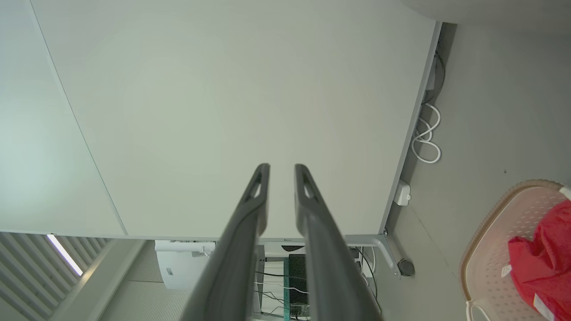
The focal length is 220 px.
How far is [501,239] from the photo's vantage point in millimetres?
378

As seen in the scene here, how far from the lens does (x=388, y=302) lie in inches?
41.14

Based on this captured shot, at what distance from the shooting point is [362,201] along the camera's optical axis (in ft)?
2.97

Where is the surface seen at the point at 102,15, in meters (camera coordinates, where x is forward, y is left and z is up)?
(0.573, 0.498, 0.397)

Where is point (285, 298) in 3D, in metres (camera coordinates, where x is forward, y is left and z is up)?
(1.813, -0.020, -1.168)

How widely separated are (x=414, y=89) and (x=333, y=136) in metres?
0.29

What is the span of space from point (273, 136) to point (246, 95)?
163 millimetres

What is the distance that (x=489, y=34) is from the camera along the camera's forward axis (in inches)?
20.00

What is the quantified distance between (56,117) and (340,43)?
37.93 inches

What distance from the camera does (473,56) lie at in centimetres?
55.8

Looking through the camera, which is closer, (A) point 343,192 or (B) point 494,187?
(B) point 494,187

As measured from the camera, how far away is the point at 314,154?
31.24 inches

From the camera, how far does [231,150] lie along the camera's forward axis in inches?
31.00

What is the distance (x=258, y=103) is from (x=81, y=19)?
0.54 metres

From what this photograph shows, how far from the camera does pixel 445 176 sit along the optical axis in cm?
67.4

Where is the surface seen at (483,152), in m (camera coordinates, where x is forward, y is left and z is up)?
(0.538, -0.512, 0.018)

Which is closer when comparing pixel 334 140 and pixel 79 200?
pixel 334 140

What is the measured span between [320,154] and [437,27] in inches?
19.94

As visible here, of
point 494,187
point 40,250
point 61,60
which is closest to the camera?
point 494,187

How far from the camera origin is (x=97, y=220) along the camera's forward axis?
37.97 inches

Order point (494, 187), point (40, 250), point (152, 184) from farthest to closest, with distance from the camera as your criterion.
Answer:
point (40, 250) > point (152, 184) > point (494, 187)

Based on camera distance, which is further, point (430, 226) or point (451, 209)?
point (430, 226)

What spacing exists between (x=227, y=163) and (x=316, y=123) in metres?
0.36
